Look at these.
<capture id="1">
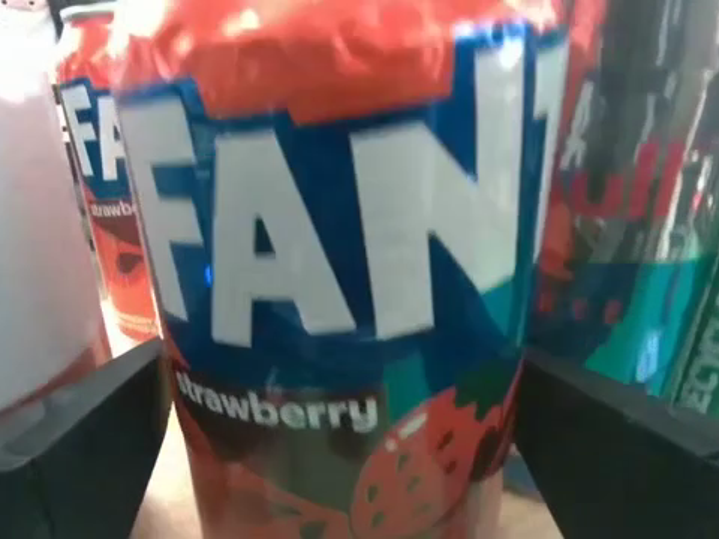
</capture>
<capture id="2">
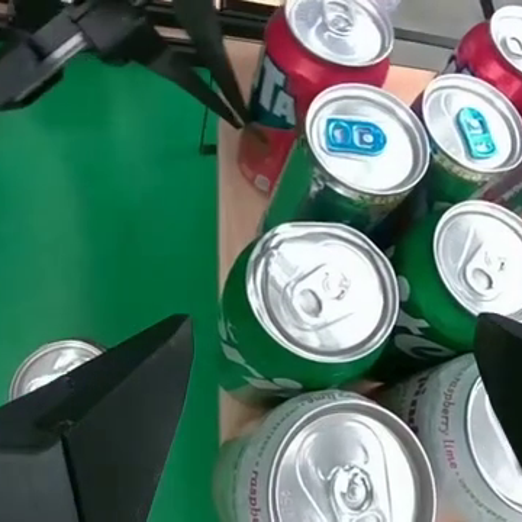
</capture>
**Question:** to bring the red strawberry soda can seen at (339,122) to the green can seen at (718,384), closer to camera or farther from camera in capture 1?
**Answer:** farther

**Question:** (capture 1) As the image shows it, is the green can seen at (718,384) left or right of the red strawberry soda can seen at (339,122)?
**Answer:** right

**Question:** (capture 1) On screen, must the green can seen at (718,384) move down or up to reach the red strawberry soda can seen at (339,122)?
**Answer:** up

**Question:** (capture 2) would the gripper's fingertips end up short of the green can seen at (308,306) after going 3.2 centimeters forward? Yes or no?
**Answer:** yes

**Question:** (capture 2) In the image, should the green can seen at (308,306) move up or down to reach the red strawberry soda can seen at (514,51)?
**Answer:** up

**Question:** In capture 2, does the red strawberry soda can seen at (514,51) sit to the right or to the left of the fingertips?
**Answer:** right

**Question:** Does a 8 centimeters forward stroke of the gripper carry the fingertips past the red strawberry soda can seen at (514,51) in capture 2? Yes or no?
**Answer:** no

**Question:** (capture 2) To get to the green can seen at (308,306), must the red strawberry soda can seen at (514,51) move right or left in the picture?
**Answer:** left

